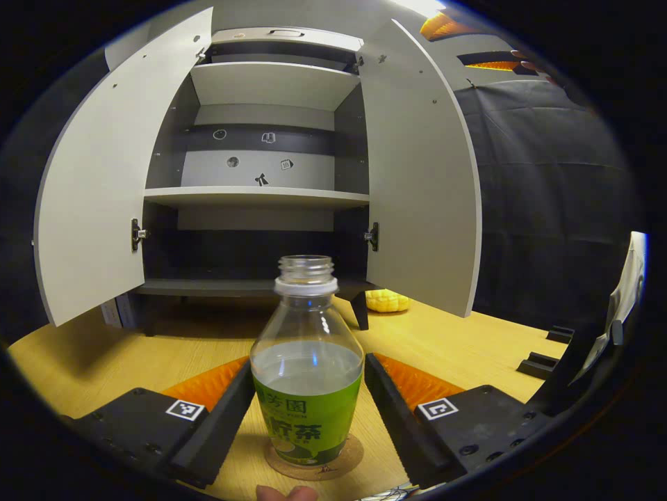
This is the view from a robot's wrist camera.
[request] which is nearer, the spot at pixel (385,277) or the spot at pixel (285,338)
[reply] the spot at pixel (285,338)
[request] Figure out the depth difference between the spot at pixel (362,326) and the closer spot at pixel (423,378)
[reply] 388 millimetres
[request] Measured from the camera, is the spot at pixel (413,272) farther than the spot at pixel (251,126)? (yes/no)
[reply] no
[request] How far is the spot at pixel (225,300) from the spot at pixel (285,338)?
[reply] 615 millimetres
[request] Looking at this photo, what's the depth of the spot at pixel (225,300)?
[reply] 623 millimetres
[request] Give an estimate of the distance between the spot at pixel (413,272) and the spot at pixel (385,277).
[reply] 78 millimetres
